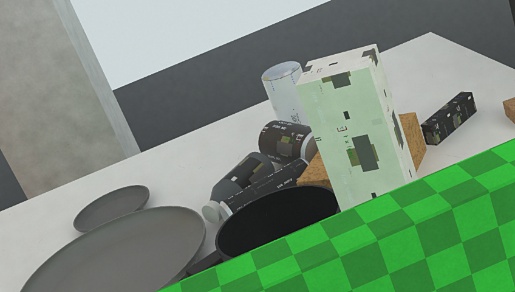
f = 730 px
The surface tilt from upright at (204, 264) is 89 deg.
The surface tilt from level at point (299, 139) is 31 deg.
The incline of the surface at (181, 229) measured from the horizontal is 18 deg.
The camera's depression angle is 21 deg.
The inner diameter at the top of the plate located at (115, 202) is 12.8 cm.
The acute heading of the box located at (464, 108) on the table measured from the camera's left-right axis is 42 deg.
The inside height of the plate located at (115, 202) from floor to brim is 1.2 cm.
